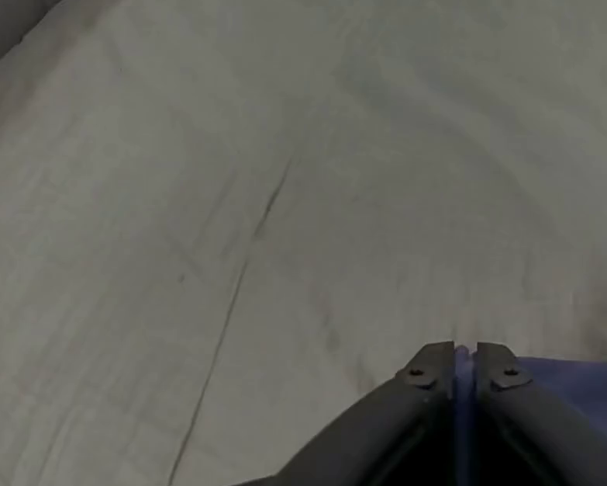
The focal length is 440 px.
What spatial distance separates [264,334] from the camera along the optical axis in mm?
242

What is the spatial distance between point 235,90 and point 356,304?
0.223m

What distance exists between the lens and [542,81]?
0.294 m

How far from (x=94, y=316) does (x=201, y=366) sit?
88 millimetres

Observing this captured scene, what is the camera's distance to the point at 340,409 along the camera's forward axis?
0.695 feet

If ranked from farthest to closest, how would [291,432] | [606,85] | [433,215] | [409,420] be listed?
[606,85] → [433,215] → [291,432] → [409,420]

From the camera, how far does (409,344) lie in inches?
8.60

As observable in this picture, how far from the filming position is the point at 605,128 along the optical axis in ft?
0.835

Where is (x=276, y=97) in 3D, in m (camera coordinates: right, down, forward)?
(-0.026, -0.115, 0.348)

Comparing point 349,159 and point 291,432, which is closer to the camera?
point 291,432

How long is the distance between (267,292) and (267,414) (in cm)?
6.8

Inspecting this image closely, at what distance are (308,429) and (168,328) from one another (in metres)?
0.101

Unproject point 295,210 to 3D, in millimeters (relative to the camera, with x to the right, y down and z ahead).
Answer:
(-5, -20, 281)

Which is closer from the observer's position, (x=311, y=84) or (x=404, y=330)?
(x=404, y=330)

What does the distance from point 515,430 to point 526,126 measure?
0.858 ft

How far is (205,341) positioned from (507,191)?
0.201 meters

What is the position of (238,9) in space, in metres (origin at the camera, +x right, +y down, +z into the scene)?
(-0.088, -0.251, 0.454)

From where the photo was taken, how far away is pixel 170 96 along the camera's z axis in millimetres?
382

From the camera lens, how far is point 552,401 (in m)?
0.075

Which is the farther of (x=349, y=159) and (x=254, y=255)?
(x=349, y=159)

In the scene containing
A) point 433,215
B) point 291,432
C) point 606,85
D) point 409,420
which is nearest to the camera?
point 409,420

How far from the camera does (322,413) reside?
213 mm

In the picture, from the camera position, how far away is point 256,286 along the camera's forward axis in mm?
259
